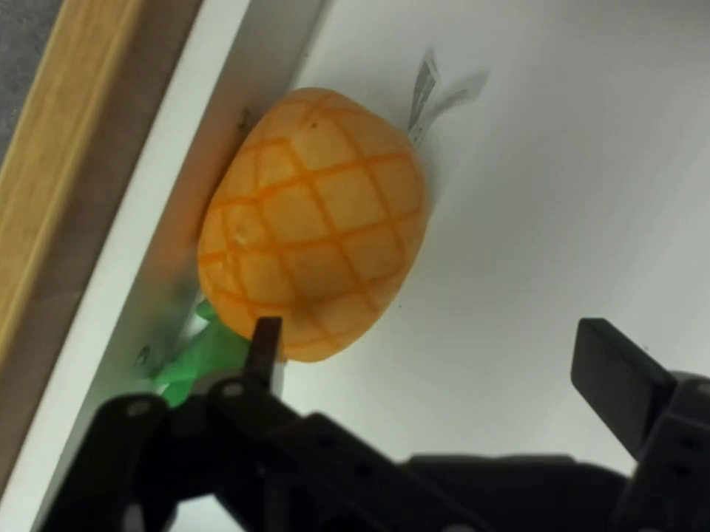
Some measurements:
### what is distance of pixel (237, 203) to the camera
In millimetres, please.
About 177 mm

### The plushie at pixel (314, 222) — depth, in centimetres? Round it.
About 17 cm

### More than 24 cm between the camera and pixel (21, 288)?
No

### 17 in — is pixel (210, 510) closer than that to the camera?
Yes

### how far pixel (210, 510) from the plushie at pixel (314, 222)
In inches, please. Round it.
About 7 in

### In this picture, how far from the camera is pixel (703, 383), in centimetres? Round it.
About 12 cm

